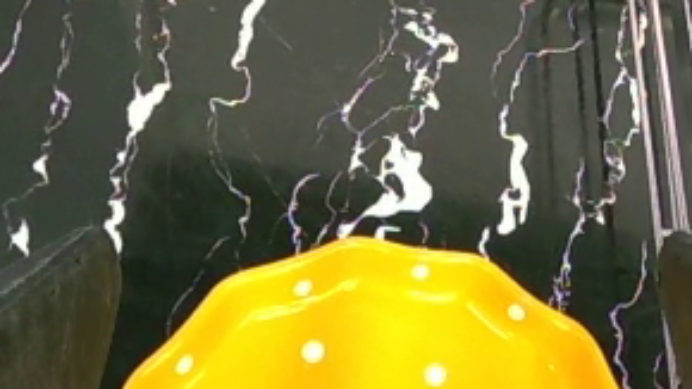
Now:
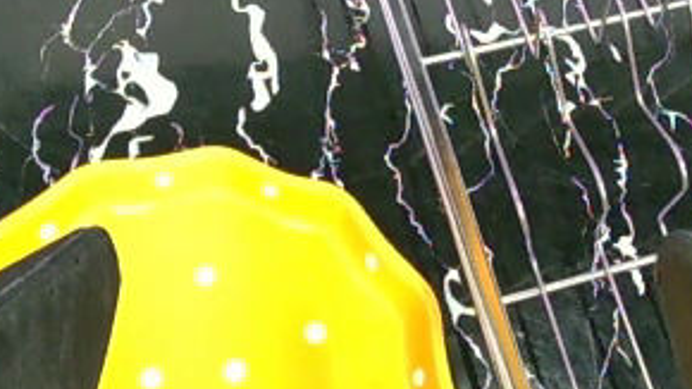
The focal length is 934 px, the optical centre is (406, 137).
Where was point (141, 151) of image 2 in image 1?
[388, 239]
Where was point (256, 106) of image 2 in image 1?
[501, 229]
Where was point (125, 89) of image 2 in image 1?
[385, 178]
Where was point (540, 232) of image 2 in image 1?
out of view
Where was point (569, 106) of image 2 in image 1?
out of view
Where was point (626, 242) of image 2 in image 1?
out of view
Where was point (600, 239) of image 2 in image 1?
out of view
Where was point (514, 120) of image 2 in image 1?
out of view
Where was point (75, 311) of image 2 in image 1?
on the gripper
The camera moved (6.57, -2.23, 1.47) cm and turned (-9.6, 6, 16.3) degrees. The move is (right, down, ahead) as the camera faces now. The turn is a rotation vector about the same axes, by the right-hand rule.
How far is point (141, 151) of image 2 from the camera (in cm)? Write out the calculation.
In image 1: (388, 239)
Lens distortion: small
Without the rotation = (388, 239) rotated by (9.6, -6, -16.3) degrees = (298, 99)
Shift in x = 298 − 141 = 157 px
Pixels from centre = 298 − 406 = -108 px
Depth = (focal length × move right − pixels from centre × move ahead) / shift = (934 × 6.57 − (-108) × 1.47) / 157 = (6136.38 − (-158.76)) / 157 = 6295.14 / 157 = 40.1 cm
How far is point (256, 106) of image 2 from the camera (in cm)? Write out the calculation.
In image 1: (501, 229)
Lens distortion: small
Without the rotation = (501, 229) rotated by (9.6, -6, -16.3) degrees = (404, 58)
Shift in x = 404 − 256 = 148 px
Pixels from centre = 404 − 406 = -2 px
Depth = (focal length × move right − pixels from centre × move ahead) / shift = (934 × 6.57 − (-2) × 1.47) / 148 = (6136.38 − (-2.94)) / 148 = 6139.32 / 148 = 41.5 cm
